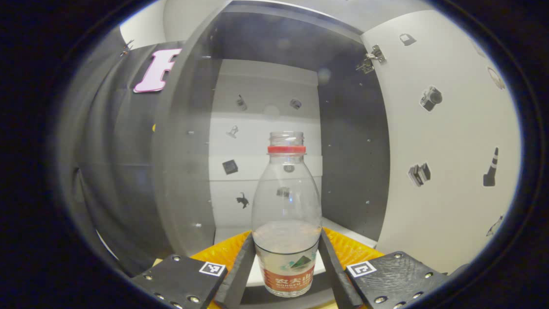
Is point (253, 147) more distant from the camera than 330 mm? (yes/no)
Yes
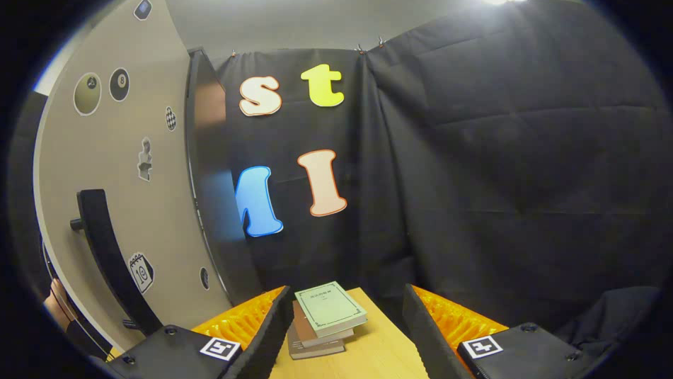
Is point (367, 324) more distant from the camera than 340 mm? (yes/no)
Yes
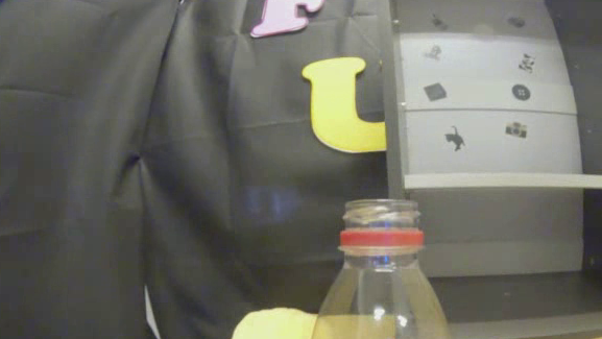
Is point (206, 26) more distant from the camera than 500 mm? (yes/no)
Yes
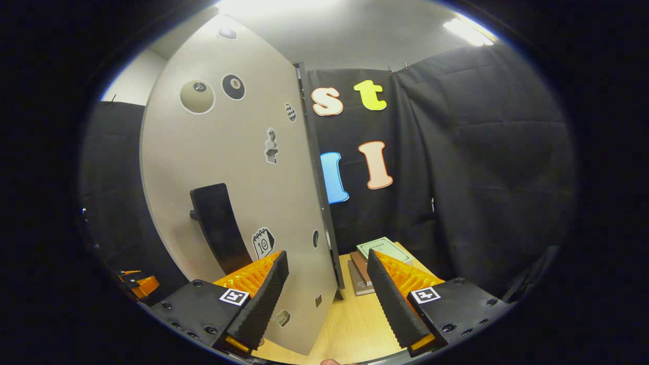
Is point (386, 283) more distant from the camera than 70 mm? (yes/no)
Yes
